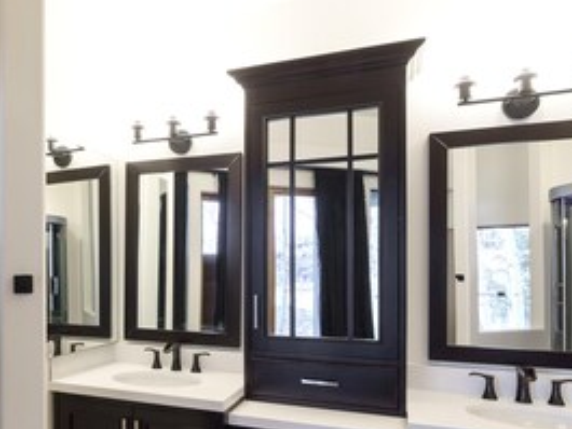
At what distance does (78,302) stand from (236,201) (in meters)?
0.87

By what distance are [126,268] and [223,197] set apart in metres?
0.58

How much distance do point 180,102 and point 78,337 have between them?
124 centimetres

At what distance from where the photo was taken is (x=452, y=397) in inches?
85.6

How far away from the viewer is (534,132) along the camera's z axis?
2304mm

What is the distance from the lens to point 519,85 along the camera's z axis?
232 cm

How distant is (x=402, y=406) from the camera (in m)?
1.94

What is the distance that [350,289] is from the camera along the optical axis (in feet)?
6.79

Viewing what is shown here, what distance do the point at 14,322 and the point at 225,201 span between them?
131 centimetres

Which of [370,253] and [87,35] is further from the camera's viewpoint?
[87,35]

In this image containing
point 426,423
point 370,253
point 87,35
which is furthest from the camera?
point 87,35

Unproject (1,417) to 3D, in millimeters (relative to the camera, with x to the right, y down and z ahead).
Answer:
(-766, 547, 1218)

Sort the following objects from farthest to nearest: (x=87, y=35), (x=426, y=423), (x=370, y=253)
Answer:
(x=87, y=35), (x=370, y=253), (x=426, y=423)

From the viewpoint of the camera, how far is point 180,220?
245cm

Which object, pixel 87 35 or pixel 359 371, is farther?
pixel 87 35

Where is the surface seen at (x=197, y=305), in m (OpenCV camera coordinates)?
(-0.43, 0.43, 2.40)

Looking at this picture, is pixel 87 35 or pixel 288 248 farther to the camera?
pixel 87 35

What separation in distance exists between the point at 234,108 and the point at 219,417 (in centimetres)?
142

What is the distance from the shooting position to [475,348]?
7.33 ft

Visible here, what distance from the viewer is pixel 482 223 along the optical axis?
2.31 m

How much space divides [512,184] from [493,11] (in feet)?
2.21

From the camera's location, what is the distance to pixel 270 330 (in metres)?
2.10

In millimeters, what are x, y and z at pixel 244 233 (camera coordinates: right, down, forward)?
(-197, 92, 2245)
